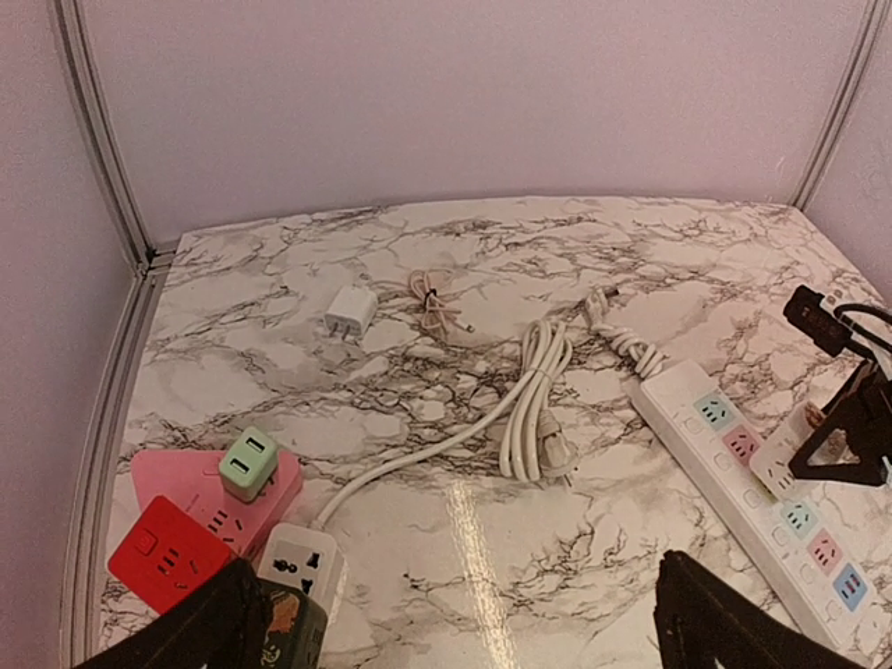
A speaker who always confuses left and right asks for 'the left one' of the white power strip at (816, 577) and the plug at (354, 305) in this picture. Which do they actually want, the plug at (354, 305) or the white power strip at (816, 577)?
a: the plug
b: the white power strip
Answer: b: the white power strip
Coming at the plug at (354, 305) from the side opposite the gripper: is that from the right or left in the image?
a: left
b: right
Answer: a: left
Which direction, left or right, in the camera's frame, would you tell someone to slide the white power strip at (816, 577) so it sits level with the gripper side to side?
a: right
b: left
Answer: b: left
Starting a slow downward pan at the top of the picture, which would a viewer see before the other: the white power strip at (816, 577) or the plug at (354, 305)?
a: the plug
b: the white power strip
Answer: a: the plug
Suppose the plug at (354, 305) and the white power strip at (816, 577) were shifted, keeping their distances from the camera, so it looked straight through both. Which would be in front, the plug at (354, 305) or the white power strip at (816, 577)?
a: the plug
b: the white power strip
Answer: b: the white power strip
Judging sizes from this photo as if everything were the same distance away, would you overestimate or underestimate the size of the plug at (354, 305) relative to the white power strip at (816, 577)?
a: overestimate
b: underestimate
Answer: b: underestimate
